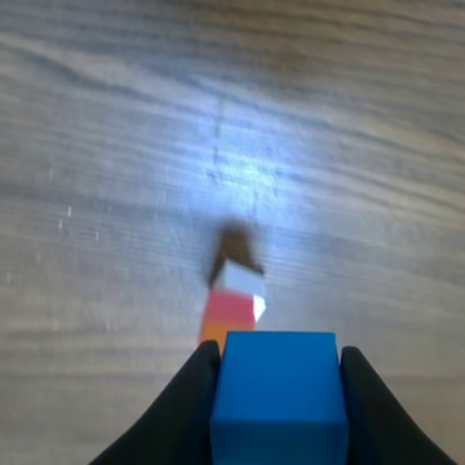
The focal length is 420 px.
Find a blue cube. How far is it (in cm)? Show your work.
Location: (277, 419)
Edge pixels: (216, 398), (342, 398)
Span in the image = 342 − 216 = 126 px
Actual span ≈ 2.3 cm
Distance from the camera = focal length × actual span ÷ span in the image = 420 × 2.3 ÷ 126 = 7.7 cm
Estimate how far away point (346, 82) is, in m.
0.21
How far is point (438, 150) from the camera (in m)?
0.23
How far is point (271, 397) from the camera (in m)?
0.08
